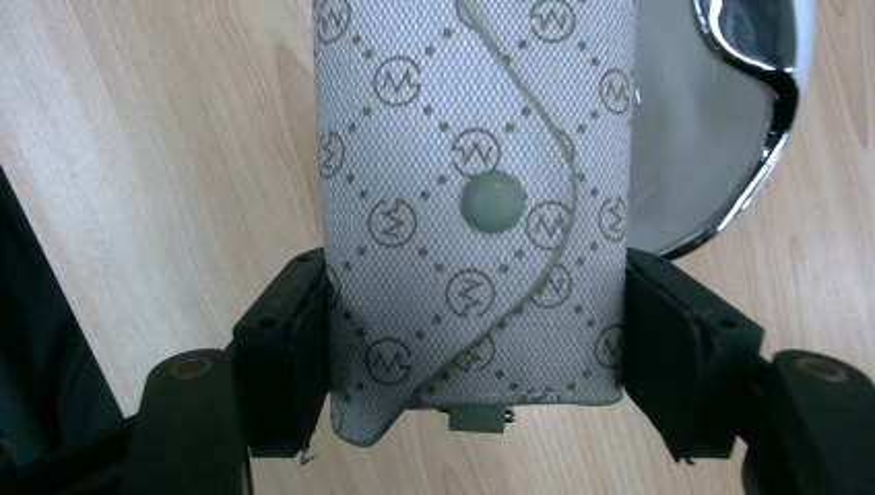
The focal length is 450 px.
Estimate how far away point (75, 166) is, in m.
0.20
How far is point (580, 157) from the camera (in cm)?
8.0
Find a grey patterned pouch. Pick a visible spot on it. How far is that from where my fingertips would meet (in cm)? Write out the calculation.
Where the fingertips would meet: at (472, 273), depth ≈ 11.2 cm
Grey patterned pouch: at (469, 194), depth ≈ 7.8 cm
Ahead = object depth − fingertip depth = 7.8 − 11.2 = -3.4 cm
Right of the fingertips ≈ -0.3 cm
Down from the fingertips ≈ -1.6 cm
Distance = √(ahead² + right² + down²) = √((-3.4)² + (-0.3)² + (-1.6)²) = 3.8 cm
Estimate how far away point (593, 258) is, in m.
0.08
